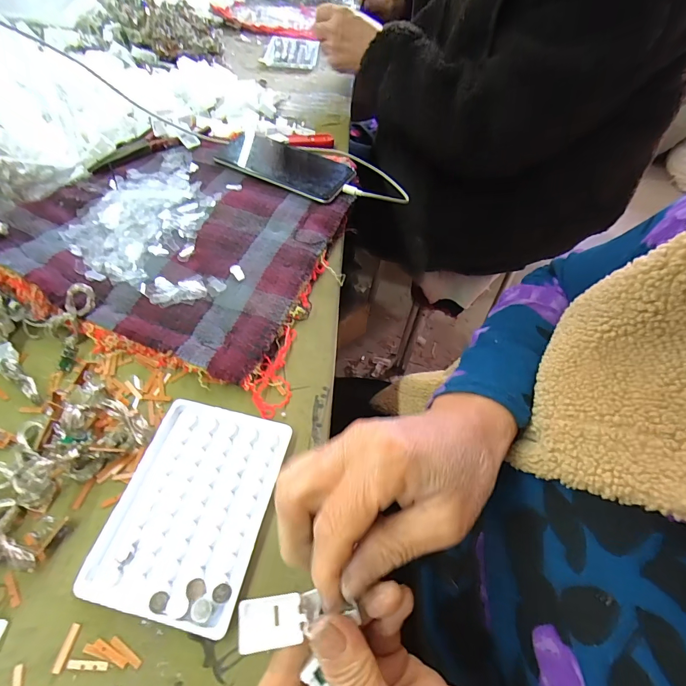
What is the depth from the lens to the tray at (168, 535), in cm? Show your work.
Opposite edges: (217, 407), (147, 620)
Real size parallel to the image plane ≈ 15.0 cm
Size in pixels = sqrt((217 - 147)^2 + (620 - 407)^2) = 224 px
Focal length ≈ 380 px
Depth = focal length * real size / size in pixels = 380 * 15.0 / 224 = 25.4 cm
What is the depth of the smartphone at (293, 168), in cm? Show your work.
Opposite edges: (223, 145), (341, 191)
Real size parallel to the image plane ≈ 15.5 cm
Size in pixels = sqrt((341 - 223)^2 + (191 - 145)^2) = 127 px
Depth = focal length * real size / size in pixels = 380 * 15.5 / 127 = 46.4 cm
